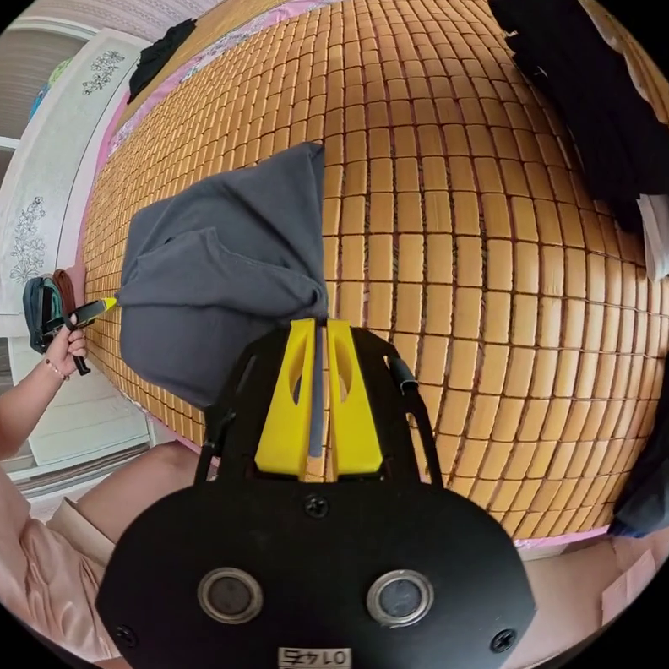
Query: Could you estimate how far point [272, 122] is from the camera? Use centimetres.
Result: About 23.2 centimetres from the camera.
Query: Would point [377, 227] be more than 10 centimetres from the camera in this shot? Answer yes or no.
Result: yes
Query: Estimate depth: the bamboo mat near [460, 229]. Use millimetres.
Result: About 170 millimetres from the camera.
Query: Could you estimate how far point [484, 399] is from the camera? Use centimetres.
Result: Maybe 17.3 centimetres.
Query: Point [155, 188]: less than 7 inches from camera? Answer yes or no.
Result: no
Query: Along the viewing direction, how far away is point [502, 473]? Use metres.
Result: The depth is 0.168 metres.
